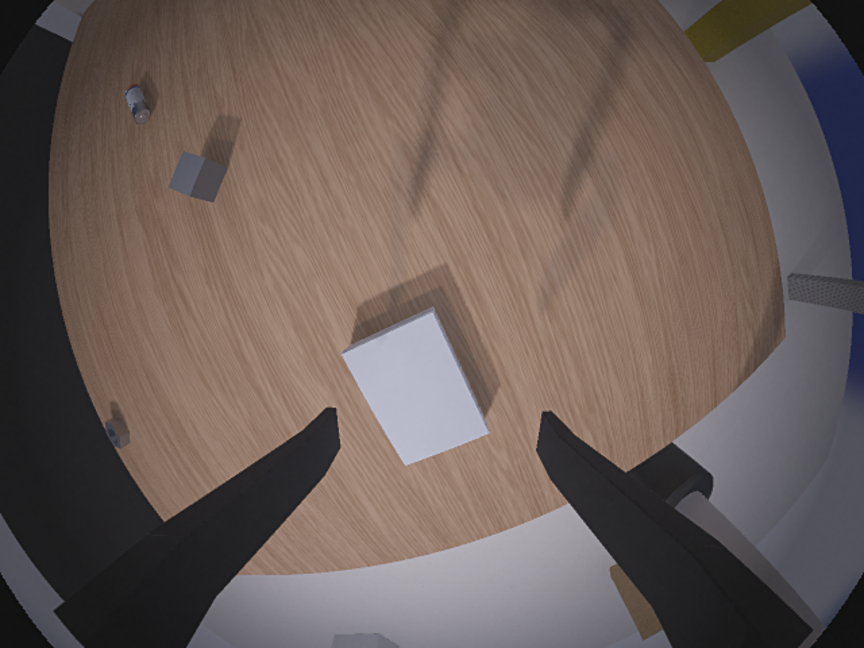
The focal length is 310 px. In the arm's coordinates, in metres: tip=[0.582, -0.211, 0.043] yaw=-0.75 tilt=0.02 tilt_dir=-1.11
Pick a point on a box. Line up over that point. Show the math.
Box: at (416, 388)
Where the gripper would land: (437, 384)
Error right in the image ≈ -0.012 m
Error up in the image ≈ -0.002 m
Image right, in the arm's axes = (cos(yaw), sin(yaw)) = (cos(-0.75), sin(-0.75)) = (0.732, -0.682)
Image up, in the arm's axes = (-sin(yaw), cos(yaw)) = (0.682, 0.732)
Move = error right × image right + error up × image up = -0.012 × (0.732, -0.682) + (-0.002) × (0.682, 0.732) = (-0.010, 0.007) m
New position = tip + move = (0.582, -0.211) + (-0.010, 0.007) = (0.572, -0.204) m
Length of the move = √((-0.010)² + 0.007²) = 0.012 m
Lined up before moving (within 0.02 m)? 0.012 < 0.02, so yes
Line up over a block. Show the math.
Block: at (197, 177)
Where the gripper would land: (437, 384)
Error right in the image ≈ -0.163 m
Error up in the image ≈ 0.135 m
Image right, in the arm's axes = (cos(yaw), sin(yaw)) = (cos(-0.75), sin(-0.75)) = (0.732, -0.682)
Image up, in the arm's axes = (-sin(yaw), cos(yaw)) = (0.682, 0.732)
Move = error right × image right + error up × image up = -0.163 × (0.732, -0.682) + 0.135 × (0.682, 0.732) = (-0.027, 0.210) m
New position = tip + move = (0.582, -0.211) + (-0.027, 0.210) = (0.555, -0.001) m
Length of the move = √((-0.027)² + 0.210²) = 0.212 m
Lined up before moving (within 0.02 m)? 0.212 ≥ 0.02, so no
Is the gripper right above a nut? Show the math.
Nut: at (120, 432)
Where the gripper would land: (437, 384)
Error right in the image ≈ -0.351 m
Error up in the image ≈ -0.094 m
Image right, in the arm's axes = (cos(yaw), sin(yaw)) = (cos(-0.75), sin(-0.75)) = (0.732, -0.682)
Image up, in the arm's axes = (-sin(yaw), cos(yaw)) = (0.682, 0.732)
Move = error right × image right + error up × image up = -0.351 × (0.732, -0.682) + (-0.094) × (0.682, 0.732) = (-0.321, 0.171) m
New position = tip + move = (0.582, -0.211) + (-0.321, 0.171) = (0.261, -0.040) m
Length of the move = √((-0.321)² + 0.171²) = 0.364 m
Lined up (within 0.02 m)? 0.364 ≥ 0.02, so no
